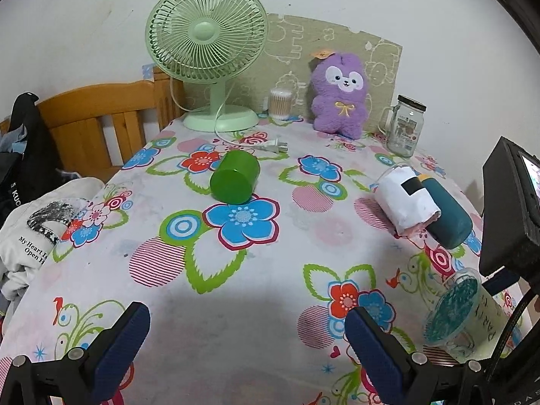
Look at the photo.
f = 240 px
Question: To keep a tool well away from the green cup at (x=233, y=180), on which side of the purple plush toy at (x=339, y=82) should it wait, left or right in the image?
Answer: right

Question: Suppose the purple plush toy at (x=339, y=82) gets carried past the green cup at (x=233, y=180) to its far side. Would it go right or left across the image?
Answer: left

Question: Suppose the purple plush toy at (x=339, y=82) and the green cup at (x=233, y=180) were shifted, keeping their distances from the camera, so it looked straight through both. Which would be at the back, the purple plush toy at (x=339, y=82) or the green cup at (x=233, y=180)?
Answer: the purple plush toy

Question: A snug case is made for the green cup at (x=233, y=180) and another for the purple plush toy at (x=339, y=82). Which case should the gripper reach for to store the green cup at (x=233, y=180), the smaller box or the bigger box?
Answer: the smaller box

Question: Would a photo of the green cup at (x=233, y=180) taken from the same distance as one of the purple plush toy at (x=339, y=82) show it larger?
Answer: no

